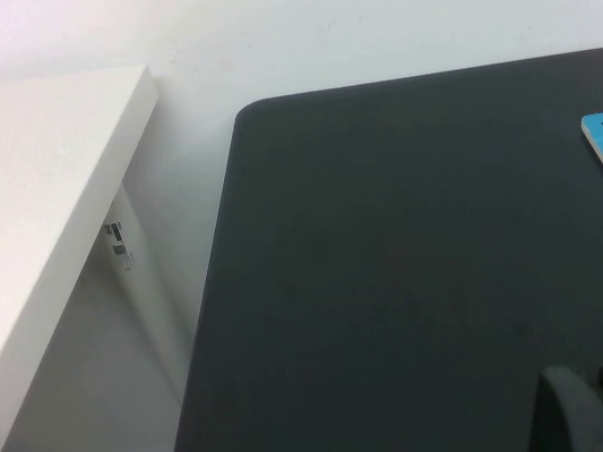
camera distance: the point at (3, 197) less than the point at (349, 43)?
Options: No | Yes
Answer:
Yes
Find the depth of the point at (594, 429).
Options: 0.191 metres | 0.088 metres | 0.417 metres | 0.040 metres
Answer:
0.088 metres
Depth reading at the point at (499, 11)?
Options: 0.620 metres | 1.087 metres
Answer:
0.620 metres
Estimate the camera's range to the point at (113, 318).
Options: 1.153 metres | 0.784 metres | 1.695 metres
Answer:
0.784 metres
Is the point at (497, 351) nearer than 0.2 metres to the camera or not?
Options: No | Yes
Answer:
No
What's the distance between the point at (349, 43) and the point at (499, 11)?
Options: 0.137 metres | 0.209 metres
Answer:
0.137 metres
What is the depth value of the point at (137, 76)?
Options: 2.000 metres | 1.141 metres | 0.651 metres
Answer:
0.651 metres
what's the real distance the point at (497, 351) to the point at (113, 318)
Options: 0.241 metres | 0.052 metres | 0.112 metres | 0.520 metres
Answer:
0.520 metres
